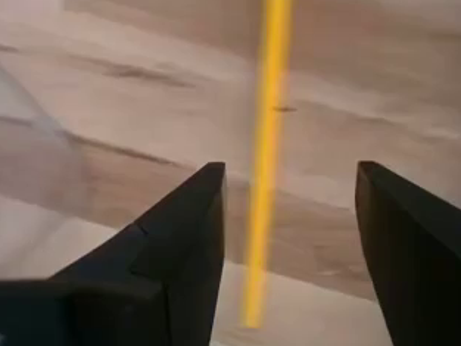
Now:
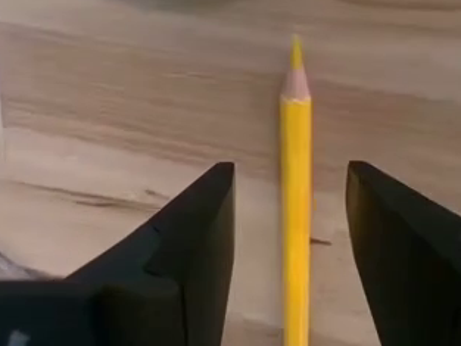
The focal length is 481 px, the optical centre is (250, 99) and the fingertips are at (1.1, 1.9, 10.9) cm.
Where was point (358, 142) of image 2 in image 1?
[316, 32]
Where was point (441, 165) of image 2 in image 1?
[371, 52]
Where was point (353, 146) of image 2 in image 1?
[313, 36]
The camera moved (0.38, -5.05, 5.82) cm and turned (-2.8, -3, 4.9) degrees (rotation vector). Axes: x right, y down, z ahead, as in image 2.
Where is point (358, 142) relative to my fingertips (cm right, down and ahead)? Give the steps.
Match in image 1: (316, 32)
Lens distortion: small
With the camera's turn undone = (316, 32) rotated by (2.8, 3, -4.9) degrees = (335, 1)
Parallax in y = 1 - 142 = -141 px
Pixels from centre = 1 - 99 = -98 px
Depth = (focal length * move down - pixels from centre * move ahead) / parallax = (481 * (-5.05) - (-98) * 5.82) / (-141) = (-2429.05 - (-570.36)) / (-141) = -1858.69 / (-141) = 13.2 cm
Right of the camera = (x - centre x) * depth / focal length = (358 - 250) * 13.2 / 481 = 3.0 cm
Down from the camera = (y - centre y) * depth / focal length = (142 - 99) * 13.2 / 481 = 1.2 cm
Offset = (right, down, depth) - fingertips = (3.0, 1.2, 13.2) - (1.1, 1.9, 10.9) = (1.9, -0.7, 2.3) cm
Would closing now pinch that exact spot? no
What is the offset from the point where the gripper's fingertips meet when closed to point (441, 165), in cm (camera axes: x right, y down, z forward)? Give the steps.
Match in image 1: (371, 52)
Lens distortion: small
With the camera's turn undone = (371, 52) rotated by (2.8, 3, -4.9) degrees = (393, 16)
Parallax in y = 16 - 165 = -149 px
Pixels from centre = 16 - 99 = -83 px
Depth = (focal length * move down - pixels from centre * move ahead) / parallax = (481 * (-5.05) - (-83) * 5.82) / (-149) = (-2429.05 - (-483.06)) / (-149) = -1945.99 / (-149) = 13.1 cm
Right of the camera = (x - centre x) * depth / focal length = (441 - 250) * 13.1 / 481 = 5.2 cm
Down from the camera = (y - centre y) * depth / focal length = (165 - 99) * 13.1 / 481 = 1.8 cm
Offset = (right, down, depth) - fingertips = (5.2, 1.8, 13.1) - (1.1, 1.9, 10.9) = (4.1, -0.1, 2.2) cm
Would closing now pinch that exact spot? no
